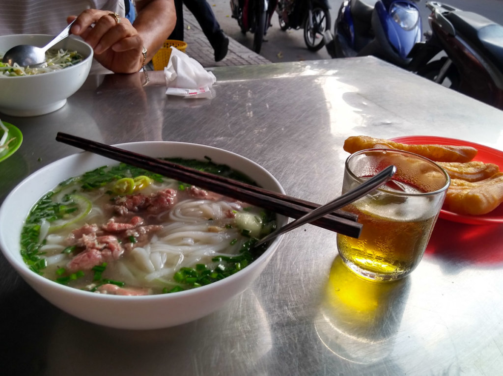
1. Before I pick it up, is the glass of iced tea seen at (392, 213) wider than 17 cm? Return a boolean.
false
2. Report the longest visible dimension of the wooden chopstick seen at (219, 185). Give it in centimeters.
about 22.6 cm
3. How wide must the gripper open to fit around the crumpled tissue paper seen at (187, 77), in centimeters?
about 7.5 cm
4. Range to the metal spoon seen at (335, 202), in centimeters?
about 37.0 cm
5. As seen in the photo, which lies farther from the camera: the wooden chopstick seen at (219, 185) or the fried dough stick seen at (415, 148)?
the fried dough stick
